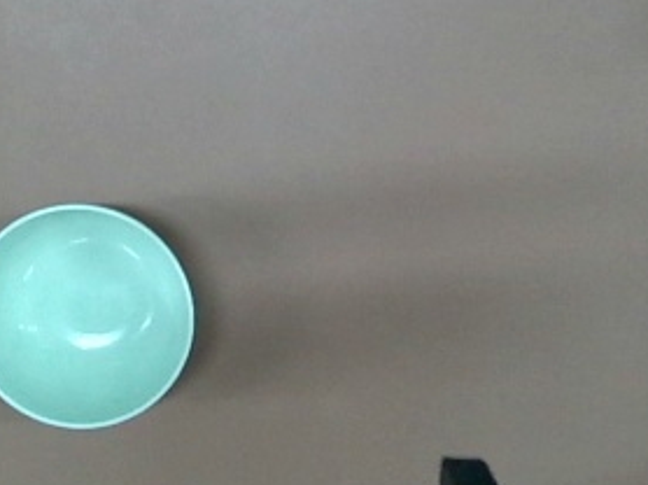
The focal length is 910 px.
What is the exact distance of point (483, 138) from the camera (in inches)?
22.55

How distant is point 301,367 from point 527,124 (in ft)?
0.691

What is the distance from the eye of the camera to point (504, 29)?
0.559 meters

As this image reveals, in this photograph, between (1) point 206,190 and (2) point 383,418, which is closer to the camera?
(1) point 206,190

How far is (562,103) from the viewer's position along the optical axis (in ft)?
1.876

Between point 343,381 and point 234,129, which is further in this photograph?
point 343,381

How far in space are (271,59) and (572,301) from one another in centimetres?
24.7

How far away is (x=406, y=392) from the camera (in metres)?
0.604

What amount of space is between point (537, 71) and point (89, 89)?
0.279 metres

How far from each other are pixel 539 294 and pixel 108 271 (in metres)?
0.275

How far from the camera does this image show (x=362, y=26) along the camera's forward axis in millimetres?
552

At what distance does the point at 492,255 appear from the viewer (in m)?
0.589

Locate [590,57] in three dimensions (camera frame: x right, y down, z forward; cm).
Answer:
(16.5, -11.6, 56.7)

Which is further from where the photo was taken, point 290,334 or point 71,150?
point 290,334

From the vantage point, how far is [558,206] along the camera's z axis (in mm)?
585

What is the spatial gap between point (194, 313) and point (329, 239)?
99 millimetres

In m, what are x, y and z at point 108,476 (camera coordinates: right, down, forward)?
(-0.143, 0.154, 0.602)

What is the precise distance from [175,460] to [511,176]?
285 millimetres

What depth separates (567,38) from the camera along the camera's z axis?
0.564m

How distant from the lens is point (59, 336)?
22.34 inches

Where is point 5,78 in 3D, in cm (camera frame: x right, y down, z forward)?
(-19.9, -10.2, 54.2)
